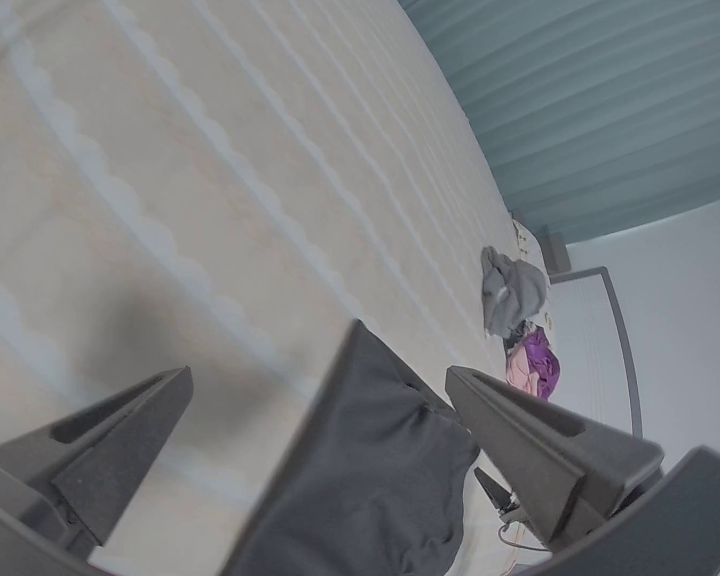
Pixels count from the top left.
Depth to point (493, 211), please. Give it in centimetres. 91.0 centimetres
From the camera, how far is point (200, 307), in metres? 0.133 metres
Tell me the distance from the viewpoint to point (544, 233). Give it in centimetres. 167.4 centimetres
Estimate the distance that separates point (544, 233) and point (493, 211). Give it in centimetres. 108.8 centimetres
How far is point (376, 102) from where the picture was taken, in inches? 13.1 inches
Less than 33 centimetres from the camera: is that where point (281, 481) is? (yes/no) yes
